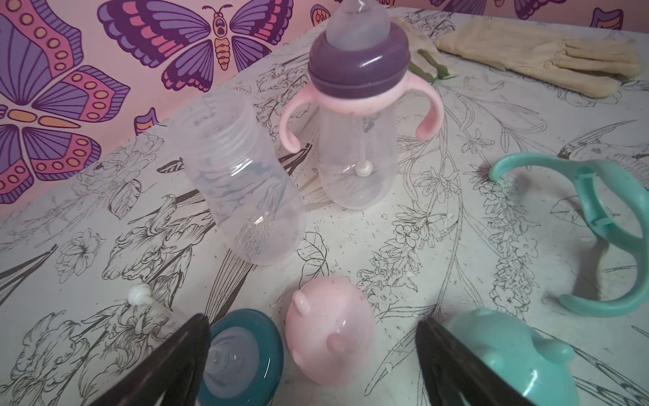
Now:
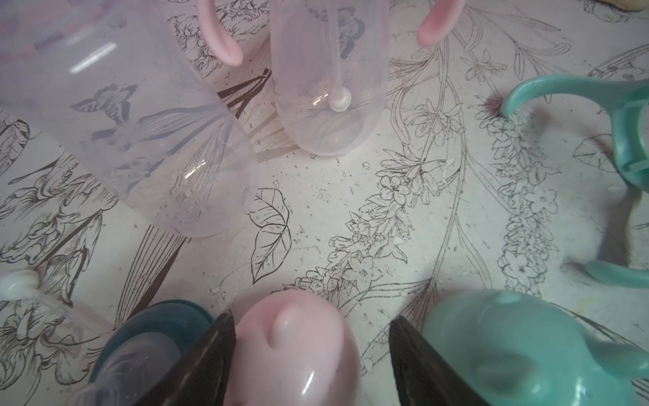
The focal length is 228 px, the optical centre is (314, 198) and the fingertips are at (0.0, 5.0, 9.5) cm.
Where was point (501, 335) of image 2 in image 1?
[476, 335]
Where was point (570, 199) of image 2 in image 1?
[548, 246]
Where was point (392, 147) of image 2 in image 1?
[404, 203]
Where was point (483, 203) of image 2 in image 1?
[477, 247]
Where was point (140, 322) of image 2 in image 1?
[229, 320]
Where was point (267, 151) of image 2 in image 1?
[310, 204]
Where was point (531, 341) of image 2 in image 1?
[495, 337]
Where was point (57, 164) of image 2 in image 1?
[160, 211]
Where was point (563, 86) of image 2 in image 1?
[533, 160]
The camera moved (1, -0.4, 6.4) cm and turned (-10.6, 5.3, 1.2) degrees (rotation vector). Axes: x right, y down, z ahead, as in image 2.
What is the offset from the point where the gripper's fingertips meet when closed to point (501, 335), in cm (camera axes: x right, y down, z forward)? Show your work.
Match in image 1: (476, 335)
Lens distortion: small
With the camera's turn undone = (476, 335) rotated by (10.6, -5.3, -1.2) degrees = (437, 274)
Disparity in x = 437 - 501 = -64 px
Pixels from centre = 437 - 314 = 123 px
Depth = (focal length × move right - pixels from centre × move ahead) / disparity = (228 × 1 - 123 × 6.4) / (-64) = (228 - 787.2) / (-64) = -559.2 / (-64) = 8.7 cm
Right of the camera ≈ 7.2 cm
Down from the camera ≈ 4.9 cm
Offset = (right, down, depth) - fingertips = (7.2, 4.9, 8.7) - (0.0, 5.0, 9.5) = (7.2, -0.1, -0.8) cm
Between the fingers? no
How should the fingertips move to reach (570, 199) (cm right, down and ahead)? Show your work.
Match in image 1: (548, 246)
Lens distortion: small
With the camera's turn undone = (548, 246) rotated by (10.6, -5.3, -1.2) degrees = (505, 197)
Disparity in x = 505 - 570 = -65 px
Pixels from centre = 505 - 314 = 191 px
Depth = (focal length × move right - pixels from centre × move ahead) / disparity = (228 × 1 - 191 × 6.4) / (-65) = (228 - 1222.4) / (-65) = -994.4 / (-65) = 15.3 cm
Right of the camera = (x - centre x) × depth / focal length = (570 - 314) × 15.3 / 228 = 17.2 cm
Down from the camera = (y - centre y) × depth / focal length = (199 - 198) × 15.3 / 228 = 0.1 cm
Offset = (right, down, depth) - fingertips = (17.2, 0.1, 15.3) - (0.0, 5.0, 9.5) = (17.2, -4.9, 5.8) cm
Between the fingers? no
